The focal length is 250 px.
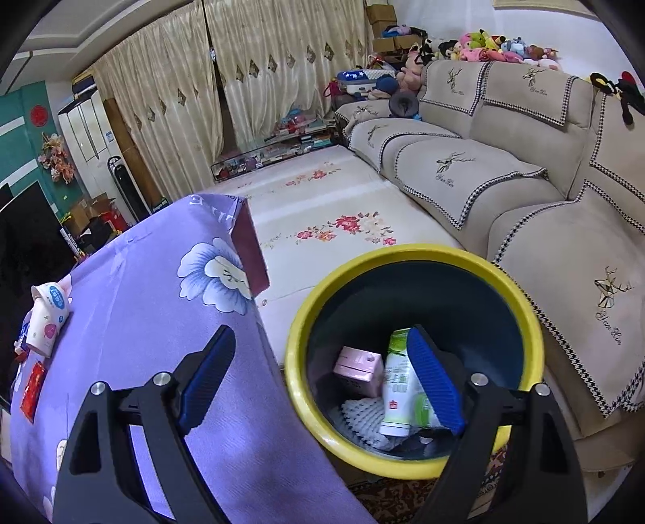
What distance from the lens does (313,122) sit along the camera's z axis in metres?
2.17

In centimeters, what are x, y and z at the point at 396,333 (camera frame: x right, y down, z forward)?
(10.4, 9.5, 32.0)

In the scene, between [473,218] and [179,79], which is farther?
[179,79]

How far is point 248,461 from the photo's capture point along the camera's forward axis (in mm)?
101

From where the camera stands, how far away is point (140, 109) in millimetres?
1694

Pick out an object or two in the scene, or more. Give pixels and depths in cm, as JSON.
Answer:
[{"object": "yellow-rimmed bin", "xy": [298, 322], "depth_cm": 21.7}, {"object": "green carton", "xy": [397, 387], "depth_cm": 26.8}, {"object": "pink box", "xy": [358, 369], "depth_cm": 26.3}]

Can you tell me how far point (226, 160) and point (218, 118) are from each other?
1.570ft

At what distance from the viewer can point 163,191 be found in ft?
7.64

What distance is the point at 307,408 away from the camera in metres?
0.16

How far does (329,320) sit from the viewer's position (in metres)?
0.25

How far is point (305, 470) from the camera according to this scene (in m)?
0.10

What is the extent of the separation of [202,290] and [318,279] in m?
0.71

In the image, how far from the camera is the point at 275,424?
12.7 cm

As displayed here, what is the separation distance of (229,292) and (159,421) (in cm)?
17.0

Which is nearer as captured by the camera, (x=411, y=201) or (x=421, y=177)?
(x=421, y=177)

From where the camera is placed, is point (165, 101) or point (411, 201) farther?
point (165, 101)

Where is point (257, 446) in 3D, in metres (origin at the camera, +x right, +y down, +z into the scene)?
(-0.036, 0.104, 0.110)

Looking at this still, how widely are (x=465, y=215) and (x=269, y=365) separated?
800mm
